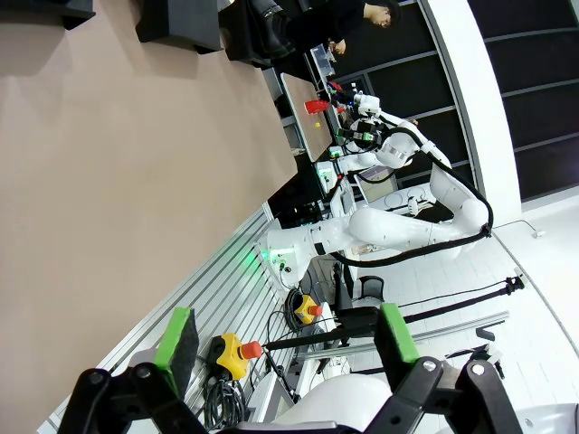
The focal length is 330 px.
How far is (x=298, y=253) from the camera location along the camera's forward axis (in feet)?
3.438

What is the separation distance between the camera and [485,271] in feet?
9.711

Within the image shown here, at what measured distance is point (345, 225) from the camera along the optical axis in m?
0.998

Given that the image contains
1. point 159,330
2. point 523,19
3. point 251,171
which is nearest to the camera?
point 159,330

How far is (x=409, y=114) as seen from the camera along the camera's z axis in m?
3.990

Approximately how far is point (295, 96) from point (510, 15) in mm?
3502

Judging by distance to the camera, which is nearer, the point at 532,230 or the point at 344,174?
the point at 344,174

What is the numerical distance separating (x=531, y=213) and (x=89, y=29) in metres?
4.679

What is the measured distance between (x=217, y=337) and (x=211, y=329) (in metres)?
0.031

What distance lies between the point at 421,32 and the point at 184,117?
4.252 metres

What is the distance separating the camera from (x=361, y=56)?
155.18 inches

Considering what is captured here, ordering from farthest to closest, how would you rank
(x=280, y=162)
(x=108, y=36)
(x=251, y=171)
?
(x=280, y=162), (x=251, y=171), (x=108, y=36)

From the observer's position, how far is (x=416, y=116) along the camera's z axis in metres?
3.958

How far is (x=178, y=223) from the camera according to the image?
485 millimetres

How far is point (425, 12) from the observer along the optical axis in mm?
3401

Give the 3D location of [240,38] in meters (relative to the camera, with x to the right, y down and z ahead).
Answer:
(-0.138, -0.518, 0.820)

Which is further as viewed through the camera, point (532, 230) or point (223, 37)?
point (532, 230)

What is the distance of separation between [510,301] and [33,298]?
3.207m

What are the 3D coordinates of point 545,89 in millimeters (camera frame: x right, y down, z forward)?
(3318, -1711, 3066)

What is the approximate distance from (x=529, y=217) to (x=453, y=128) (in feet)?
5.076

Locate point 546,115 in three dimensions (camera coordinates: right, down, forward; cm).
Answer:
(335.4, -138.8, 315.9)

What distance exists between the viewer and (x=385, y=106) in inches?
159.64

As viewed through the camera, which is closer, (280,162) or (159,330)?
(159,330)
